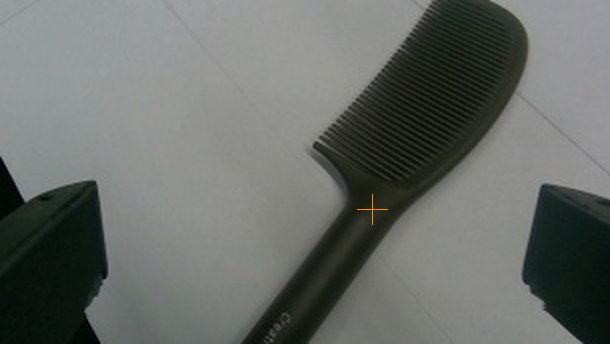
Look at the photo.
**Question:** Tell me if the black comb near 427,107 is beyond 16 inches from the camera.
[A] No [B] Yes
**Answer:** A

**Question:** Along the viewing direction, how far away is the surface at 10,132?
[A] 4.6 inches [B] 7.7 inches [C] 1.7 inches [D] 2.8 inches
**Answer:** B

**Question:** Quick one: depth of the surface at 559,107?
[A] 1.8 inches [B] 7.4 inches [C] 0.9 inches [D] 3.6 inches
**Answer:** B

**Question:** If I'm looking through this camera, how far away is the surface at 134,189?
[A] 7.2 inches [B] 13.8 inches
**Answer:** A

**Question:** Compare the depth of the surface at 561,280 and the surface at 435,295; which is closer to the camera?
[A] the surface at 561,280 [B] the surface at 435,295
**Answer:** A

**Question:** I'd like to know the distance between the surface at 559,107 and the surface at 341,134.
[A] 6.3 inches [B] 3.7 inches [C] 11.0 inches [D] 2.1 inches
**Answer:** B

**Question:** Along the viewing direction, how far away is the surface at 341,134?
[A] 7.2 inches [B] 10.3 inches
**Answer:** A

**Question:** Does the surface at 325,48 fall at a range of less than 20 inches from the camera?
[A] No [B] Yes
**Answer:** B

